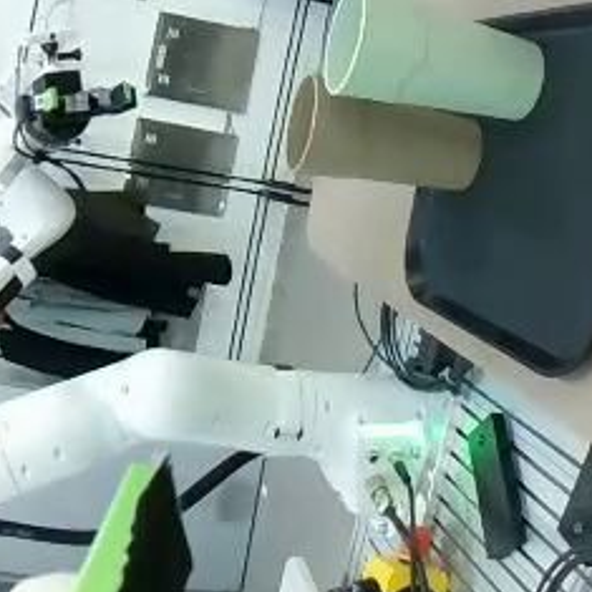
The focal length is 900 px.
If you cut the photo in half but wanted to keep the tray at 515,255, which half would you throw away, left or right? Left
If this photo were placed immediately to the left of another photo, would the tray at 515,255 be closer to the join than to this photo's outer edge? Yes
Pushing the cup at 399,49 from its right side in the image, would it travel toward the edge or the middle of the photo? The middle
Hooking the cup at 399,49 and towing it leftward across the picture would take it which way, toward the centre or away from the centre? Toward the centre
